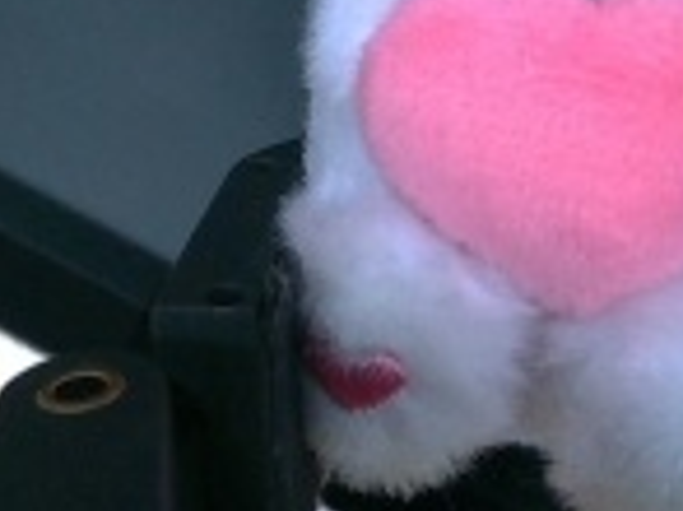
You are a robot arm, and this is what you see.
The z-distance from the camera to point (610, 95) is 2.7 inches.
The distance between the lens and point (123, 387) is 2.9 inches.
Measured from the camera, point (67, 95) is 6.1 inches away.
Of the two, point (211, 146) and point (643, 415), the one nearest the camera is point (643, 415).
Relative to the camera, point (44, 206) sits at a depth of 6.2 inches.
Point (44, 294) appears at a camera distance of 5.9 inches.
